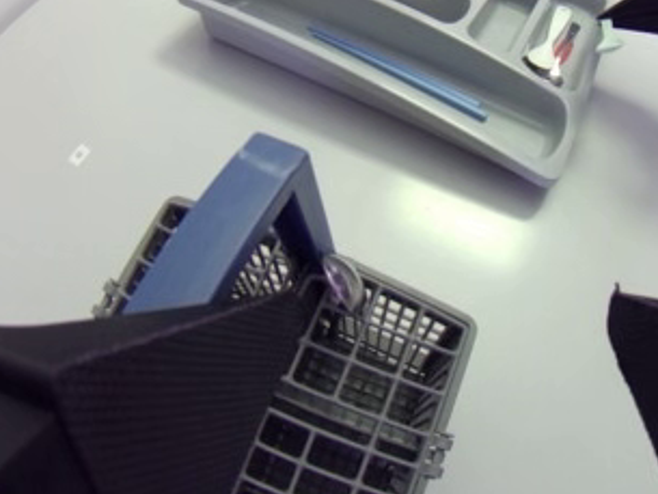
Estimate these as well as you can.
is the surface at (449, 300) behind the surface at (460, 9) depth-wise no
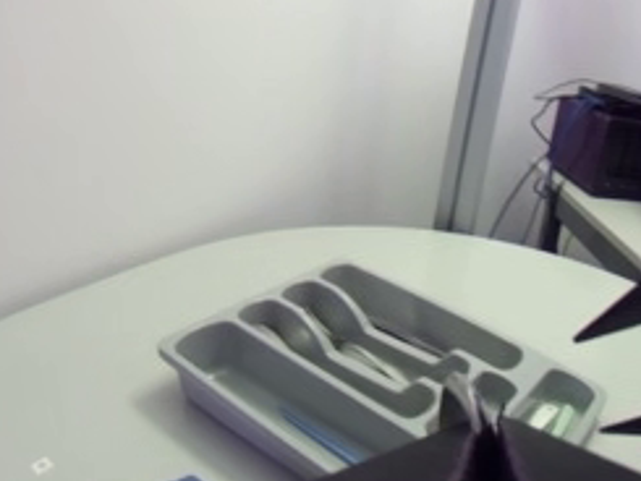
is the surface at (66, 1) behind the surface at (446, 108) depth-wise no
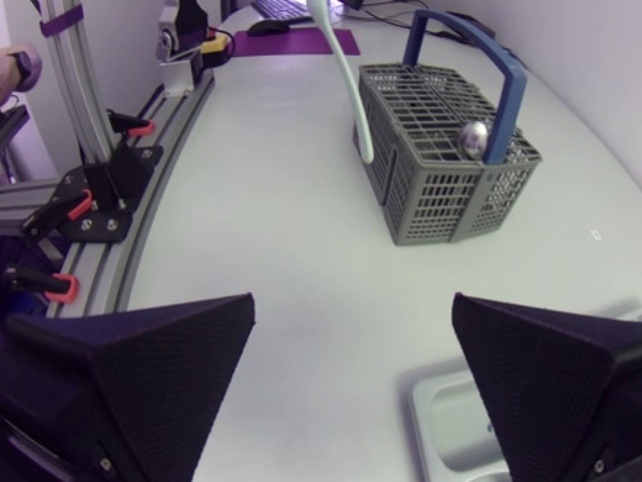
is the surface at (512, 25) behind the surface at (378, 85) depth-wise yes
